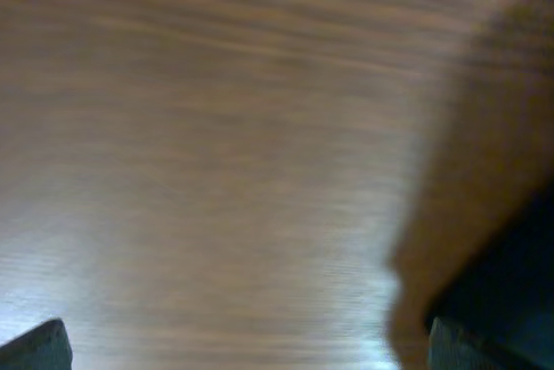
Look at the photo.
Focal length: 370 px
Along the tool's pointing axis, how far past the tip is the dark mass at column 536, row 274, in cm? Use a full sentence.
The remaining forward travel before the fingers are even with the dark mass at column 536, row 274 is 8.0 cm.
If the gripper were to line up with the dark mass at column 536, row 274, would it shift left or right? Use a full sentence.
The dark mass at column 536, row 274 is positioned to the gripper's right.
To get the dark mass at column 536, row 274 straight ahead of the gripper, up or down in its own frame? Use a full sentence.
In the gripper frame, pointing straight at the dark mass at column 536, row 274 requires the gripper to move down.
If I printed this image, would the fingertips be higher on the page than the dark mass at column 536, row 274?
No.
